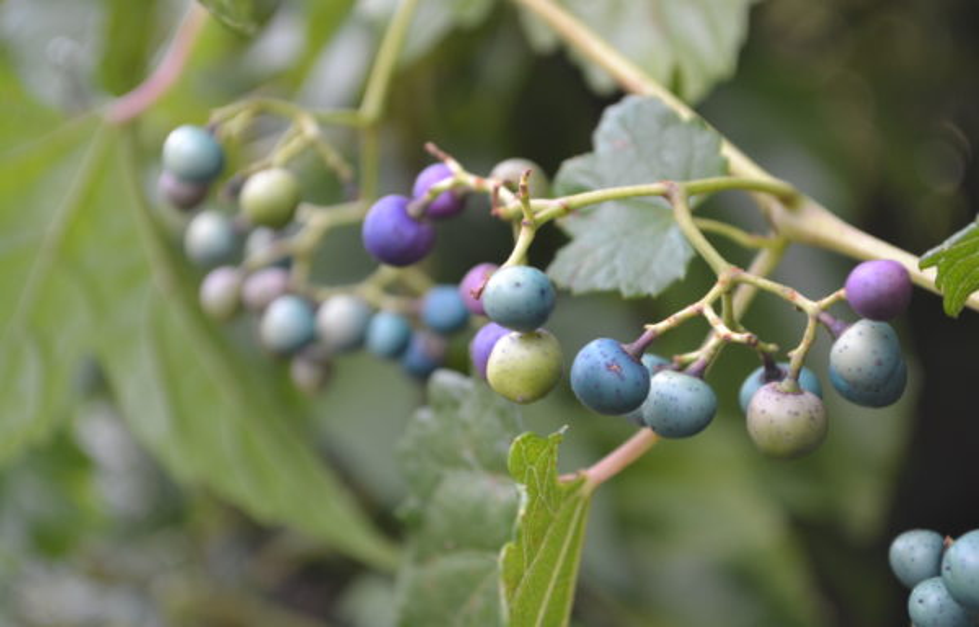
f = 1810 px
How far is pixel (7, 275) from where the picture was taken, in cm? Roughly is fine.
27cm
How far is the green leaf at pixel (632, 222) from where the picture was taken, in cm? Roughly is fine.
20cm
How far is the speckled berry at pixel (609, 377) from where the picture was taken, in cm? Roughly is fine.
17cm
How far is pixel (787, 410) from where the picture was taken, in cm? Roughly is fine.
17cm
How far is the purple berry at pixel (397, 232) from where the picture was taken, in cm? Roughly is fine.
19cm
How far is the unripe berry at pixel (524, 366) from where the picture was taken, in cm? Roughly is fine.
17cm
